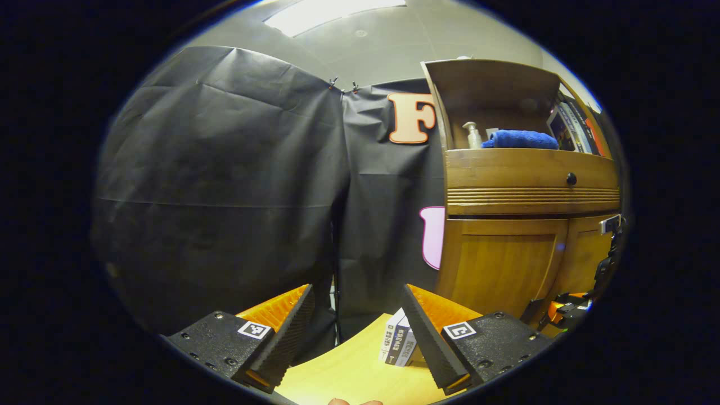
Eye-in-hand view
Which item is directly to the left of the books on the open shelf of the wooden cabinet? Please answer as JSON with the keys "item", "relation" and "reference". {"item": "rolled blue cloth", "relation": "left of", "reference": "books"}
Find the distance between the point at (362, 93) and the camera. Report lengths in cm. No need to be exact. Around 79 centimeters
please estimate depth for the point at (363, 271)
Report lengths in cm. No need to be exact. Around 66 centimeters
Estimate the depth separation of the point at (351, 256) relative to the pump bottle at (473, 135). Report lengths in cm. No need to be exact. Around 19 centimeters
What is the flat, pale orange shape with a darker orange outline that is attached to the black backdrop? A letter F
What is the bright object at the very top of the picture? A ceiling light
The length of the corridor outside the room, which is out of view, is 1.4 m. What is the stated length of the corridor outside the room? 1.4 m
